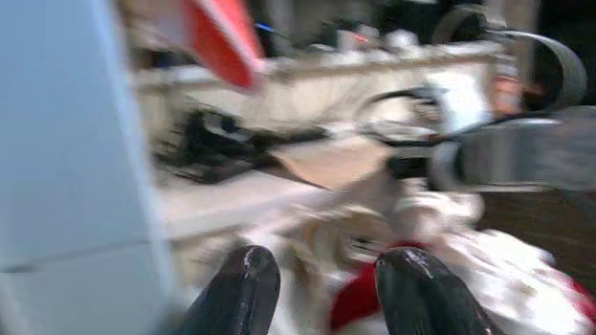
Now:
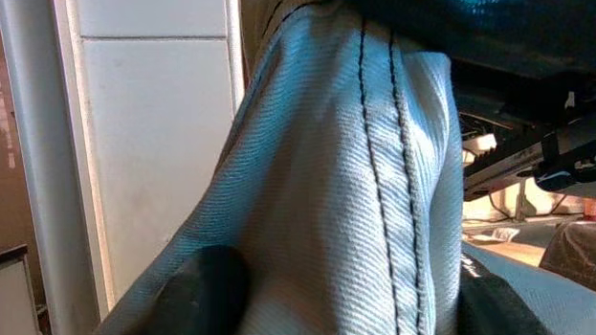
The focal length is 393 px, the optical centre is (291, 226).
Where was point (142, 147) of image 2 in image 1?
out of view
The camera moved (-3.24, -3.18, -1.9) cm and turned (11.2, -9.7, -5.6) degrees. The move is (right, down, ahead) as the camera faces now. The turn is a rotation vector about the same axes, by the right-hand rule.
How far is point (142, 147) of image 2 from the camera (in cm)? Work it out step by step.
Match in image 1: out of view, so can't triangulate
Estimated depth ~ 36.8 cm
